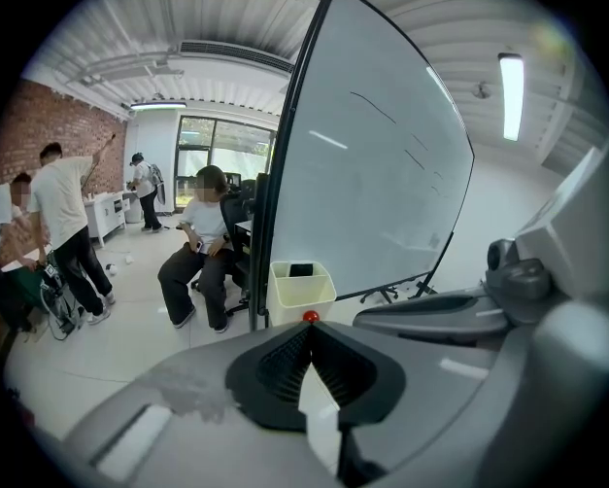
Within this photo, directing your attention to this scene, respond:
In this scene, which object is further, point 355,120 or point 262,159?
point 262,159

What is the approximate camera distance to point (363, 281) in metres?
0.47

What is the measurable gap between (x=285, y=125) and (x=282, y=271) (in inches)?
10.61

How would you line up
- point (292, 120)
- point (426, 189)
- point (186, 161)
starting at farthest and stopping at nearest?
point (186, 161)
point (426, 189)
point (292, 120)

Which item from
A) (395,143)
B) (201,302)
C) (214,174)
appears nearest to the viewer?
(395,143)

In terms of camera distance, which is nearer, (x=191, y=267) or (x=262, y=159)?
(x=191, y=267)

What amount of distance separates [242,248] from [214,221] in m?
0.29

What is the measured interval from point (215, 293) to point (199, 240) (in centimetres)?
41.7

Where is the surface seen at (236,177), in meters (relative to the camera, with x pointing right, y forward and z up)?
(-0.665, 1.287, 0.653)

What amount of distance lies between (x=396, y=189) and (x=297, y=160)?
29.1 centimetres

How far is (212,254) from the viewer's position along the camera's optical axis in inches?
39.62

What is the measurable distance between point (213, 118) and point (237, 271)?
3.78 meters

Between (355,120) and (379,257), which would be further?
(379,257)

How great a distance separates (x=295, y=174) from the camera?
242mm

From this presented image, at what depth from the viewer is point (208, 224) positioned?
972 mm

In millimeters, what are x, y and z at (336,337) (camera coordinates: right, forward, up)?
(19, 76, -55)

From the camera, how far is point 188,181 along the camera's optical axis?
2.82 m

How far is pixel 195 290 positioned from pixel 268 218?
5.012 feet

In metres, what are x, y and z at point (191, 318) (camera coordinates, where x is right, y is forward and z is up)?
(-0.968, 0.999, -0.643)

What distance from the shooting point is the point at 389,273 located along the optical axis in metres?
0.52

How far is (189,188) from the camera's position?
2890mm

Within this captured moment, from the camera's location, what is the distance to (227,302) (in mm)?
1218

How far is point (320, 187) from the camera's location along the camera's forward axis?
10.64 inches
